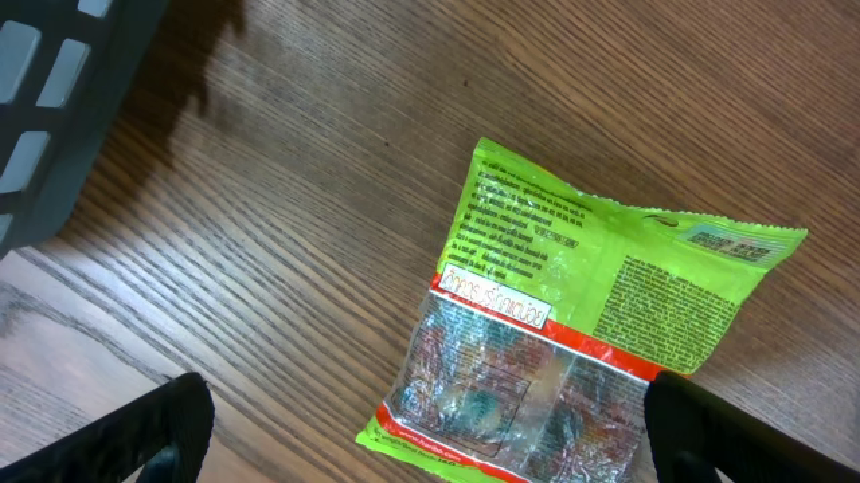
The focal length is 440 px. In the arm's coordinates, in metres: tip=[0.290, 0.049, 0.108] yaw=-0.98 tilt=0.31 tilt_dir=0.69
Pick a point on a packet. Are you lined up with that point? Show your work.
Packet: at (589, 287)
Where the gripper would land: (437, 283)
Offset right in the image ≈ 0.065 m
Offset up in the image ≈ 0.002 m
Image right, in the arm's axes = (cos(yaw), sin(yaw)) = (cos(-0.98), sin(-0.98)) = (0.557, -0.830)
Image up, in the arm's axes = (-sin(yaw), cos(yaw)) = (0.830, 0.557)
Move = offset right × image right + offset up × image up = 0.065 × (0.557, -0.830) + 0.002 × (0.830, 0.557) = (0.038, -0.053) m
Goal = tip + move = (0.290, 0.049) + (0.038, -0.053) = (0.328, -0.004) m
Distance to move = √(0.038² + (-0.053)²) = 0.065 m
Lined up (within 0.02 m)? 0.065 ≥ 0.02, so no
